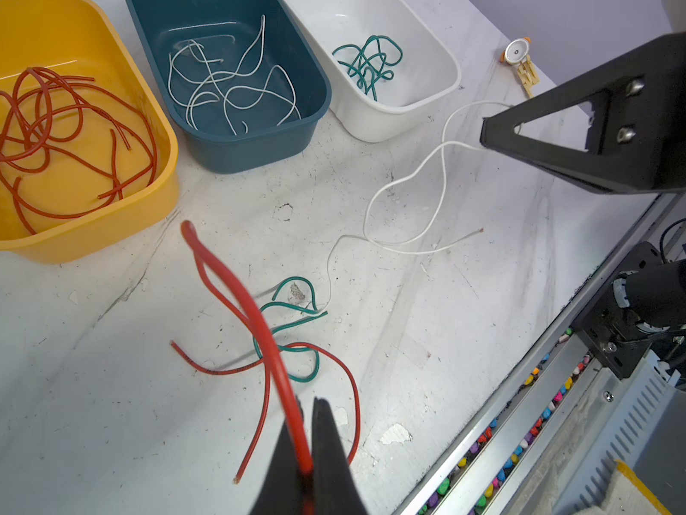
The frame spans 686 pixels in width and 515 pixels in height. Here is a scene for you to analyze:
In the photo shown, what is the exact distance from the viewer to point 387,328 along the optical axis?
0.30 metres

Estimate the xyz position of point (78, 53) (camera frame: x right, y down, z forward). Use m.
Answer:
(-0.294, -0.212, 0.286)

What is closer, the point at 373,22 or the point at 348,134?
the point at 348,134

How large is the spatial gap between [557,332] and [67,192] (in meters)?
0.54

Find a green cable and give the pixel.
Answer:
(289,281)

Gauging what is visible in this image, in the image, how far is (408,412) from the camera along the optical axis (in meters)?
0.28

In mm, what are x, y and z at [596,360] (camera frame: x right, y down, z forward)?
(282, 108, 364)

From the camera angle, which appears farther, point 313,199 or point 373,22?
point 373,22

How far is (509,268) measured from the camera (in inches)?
14.69

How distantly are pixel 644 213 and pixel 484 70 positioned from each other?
0.32m

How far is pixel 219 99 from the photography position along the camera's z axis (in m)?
0.33

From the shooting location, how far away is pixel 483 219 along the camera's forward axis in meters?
0.39

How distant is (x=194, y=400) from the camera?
0.23 metres

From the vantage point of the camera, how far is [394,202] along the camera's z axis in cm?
35.9

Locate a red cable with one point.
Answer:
[263, 330]

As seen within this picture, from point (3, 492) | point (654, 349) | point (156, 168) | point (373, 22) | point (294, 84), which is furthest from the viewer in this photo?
point (373, 22)

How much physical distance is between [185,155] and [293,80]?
0.16 meters

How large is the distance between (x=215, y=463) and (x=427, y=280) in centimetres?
25.7

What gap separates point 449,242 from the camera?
0.36 m
